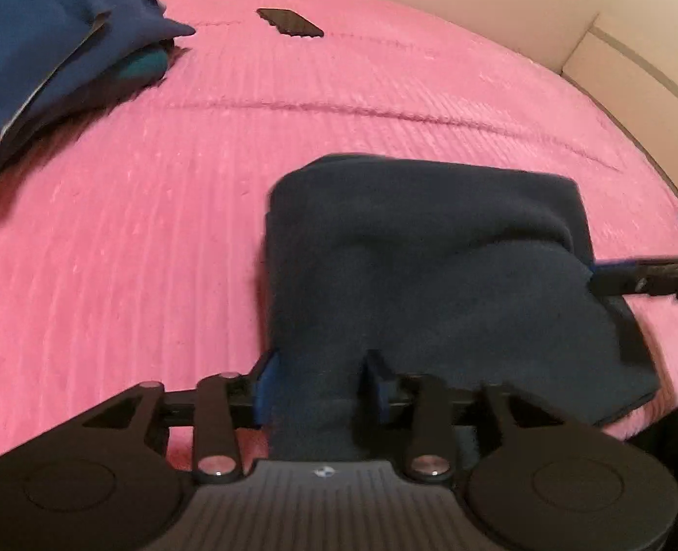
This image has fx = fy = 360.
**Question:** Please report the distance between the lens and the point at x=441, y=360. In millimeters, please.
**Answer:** approximately 165 millimeters

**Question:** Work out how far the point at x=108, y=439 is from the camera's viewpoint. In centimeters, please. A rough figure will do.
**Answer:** approximately 6 centimeters

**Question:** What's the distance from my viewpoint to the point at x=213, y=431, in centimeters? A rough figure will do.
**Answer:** approximately 7 centimeters

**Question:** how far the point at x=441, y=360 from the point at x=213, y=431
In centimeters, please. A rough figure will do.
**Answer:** approximately 12 centimeters

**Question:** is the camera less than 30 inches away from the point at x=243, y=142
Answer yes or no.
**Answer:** yes

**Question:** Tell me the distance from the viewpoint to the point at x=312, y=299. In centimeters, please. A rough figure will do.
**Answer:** approximately 15 centimeters

